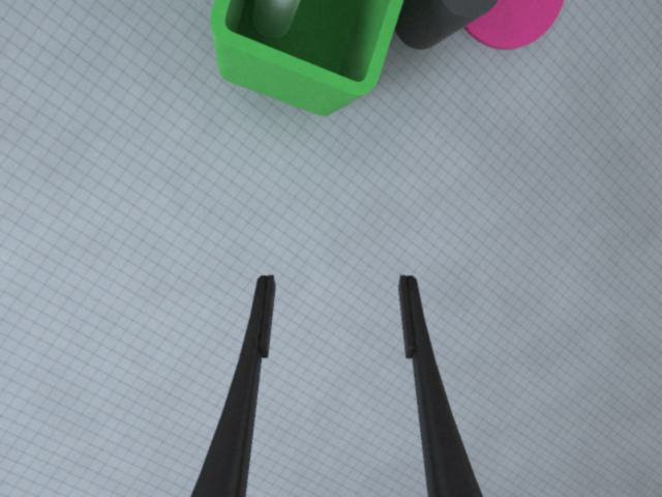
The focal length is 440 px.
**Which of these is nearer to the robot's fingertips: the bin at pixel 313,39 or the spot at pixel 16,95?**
bin

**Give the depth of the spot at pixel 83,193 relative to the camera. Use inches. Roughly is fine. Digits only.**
11

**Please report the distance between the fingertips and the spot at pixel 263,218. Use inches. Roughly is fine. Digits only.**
7

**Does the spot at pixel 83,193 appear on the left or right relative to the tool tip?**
left

